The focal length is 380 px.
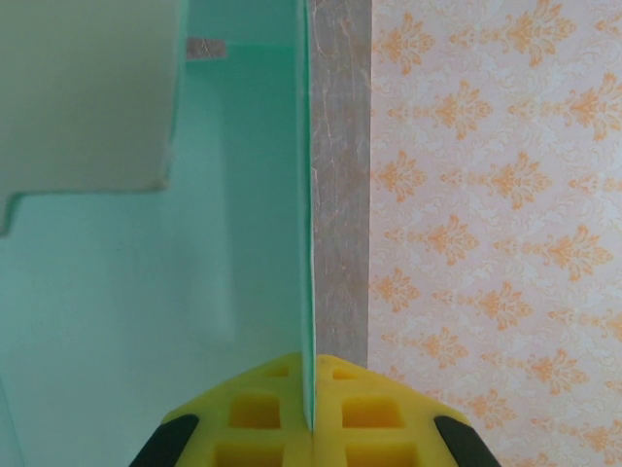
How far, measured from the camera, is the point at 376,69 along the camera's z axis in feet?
1.390

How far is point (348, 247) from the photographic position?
408mm

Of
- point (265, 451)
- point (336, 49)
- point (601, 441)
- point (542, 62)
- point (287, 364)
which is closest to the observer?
point (265, 451)

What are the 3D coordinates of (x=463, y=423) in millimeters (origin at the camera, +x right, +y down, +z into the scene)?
(24, 31, 61)

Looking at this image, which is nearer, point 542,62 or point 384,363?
point 542,62

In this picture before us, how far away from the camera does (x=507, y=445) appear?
0.475 meters

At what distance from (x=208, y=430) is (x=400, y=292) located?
0.442 metres

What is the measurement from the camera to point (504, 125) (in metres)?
0.388

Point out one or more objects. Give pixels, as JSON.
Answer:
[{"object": "paper box", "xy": [146, 292]}]

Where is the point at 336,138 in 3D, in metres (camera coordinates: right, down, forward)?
(0.020, -0.084, 0.350)

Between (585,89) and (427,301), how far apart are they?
0.274 metres

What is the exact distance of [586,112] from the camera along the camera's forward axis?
0.357 metres

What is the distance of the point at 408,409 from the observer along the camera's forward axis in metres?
0.066

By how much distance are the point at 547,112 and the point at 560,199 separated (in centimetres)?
8.9

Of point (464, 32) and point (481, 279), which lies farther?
point (481, 279)

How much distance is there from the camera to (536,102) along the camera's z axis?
37.1 cm

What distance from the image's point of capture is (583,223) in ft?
1.248

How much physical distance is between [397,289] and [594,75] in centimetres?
29.8
